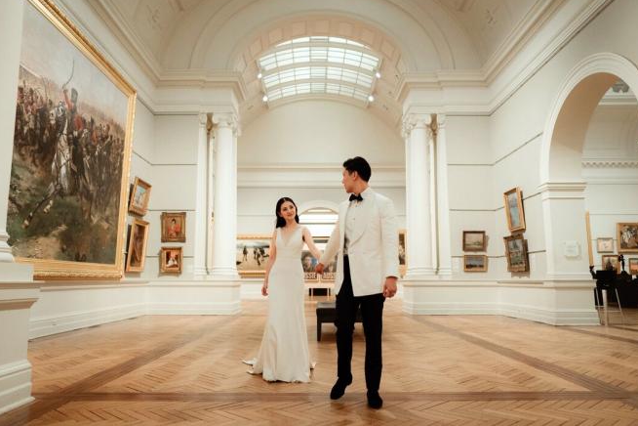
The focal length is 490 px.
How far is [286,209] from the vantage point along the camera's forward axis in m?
4.94

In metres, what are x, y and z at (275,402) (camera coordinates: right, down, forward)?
(-0.34, 1.49, 3.89)

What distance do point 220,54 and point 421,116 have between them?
5991 mm

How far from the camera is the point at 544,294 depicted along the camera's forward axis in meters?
10.2

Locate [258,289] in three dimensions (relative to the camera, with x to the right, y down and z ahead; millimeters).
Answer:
(-2830, 3542, 22624)

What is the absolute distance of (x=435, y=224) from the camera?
13561 mm

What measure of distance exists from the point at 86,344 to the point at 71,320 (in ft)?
6.46

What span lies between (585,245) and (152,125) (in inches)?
431

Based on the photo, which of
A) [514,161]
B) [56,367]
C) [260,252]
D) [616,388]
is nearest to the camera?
[616,388]

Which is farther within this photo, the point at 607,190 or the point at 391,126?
the point at 391,126

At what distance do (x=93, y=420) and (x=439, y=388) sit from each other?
9.15ft

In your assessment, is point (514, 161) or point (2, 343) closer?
point (2, 343)

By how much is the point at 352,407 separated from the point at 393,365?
1828mm

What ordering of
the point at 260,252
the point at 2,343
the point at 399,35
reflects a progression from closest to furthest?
1. the point at 2,343
2. the point at 399,35
3. the point at 260,252

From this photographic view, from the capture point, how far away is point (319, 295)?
78.4 ft

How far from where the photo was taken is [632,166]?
18.2 meters

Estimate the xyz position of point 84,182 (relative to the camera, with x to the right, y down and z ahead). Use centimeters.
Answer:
(-425, -56, 877)

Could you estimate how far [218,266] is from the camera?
13.2 meters

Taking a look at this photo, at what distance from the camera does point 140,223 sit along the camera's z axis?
1195 centimetres

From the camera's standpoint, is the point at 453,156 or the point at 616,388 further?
the point at 453,156

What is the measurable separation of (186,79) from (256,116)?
10.5m

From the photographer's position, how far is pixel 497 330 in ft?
29.0

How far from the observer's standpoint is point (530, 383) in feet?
14.8
